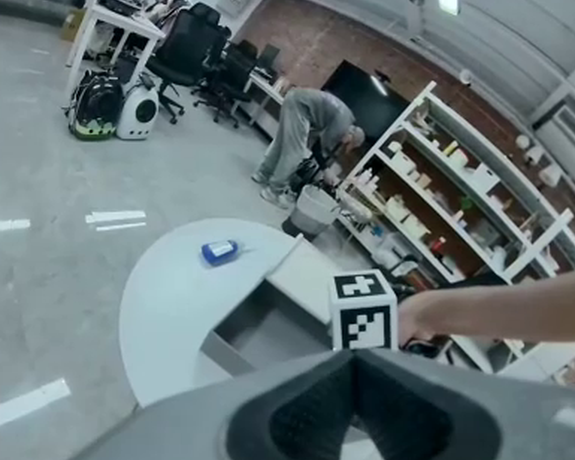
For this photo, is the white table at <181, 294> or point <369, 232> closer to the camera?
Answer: white table at <181, 294>
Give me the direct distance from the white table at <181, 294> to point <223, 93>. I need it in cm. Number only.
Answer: 331.8
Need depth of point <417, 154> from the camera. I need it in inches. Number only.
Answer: 93.3
